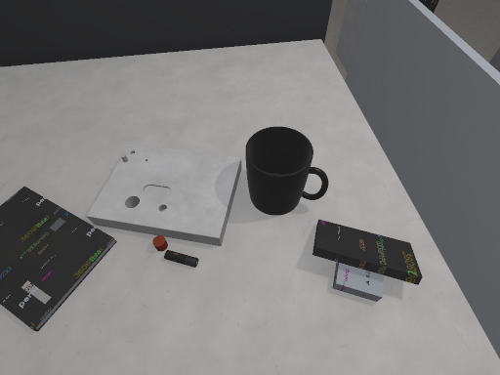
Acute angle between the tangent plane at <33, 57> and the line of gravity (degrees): 0
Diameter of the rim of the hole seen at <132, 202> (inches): 1
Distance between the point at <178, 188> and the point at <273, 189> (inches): 7
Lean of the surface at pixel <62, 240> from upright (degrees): 90
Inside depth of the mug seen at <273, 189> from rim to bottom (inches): 4
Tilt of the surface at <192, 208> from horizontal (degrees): 0
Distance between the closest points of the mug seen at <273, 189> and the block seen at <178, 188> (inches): 1
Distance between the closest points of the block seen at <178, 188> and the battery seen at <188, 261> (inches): 1
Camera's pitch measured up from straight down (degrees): 36
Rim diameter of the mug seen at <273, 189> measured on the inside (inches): 4
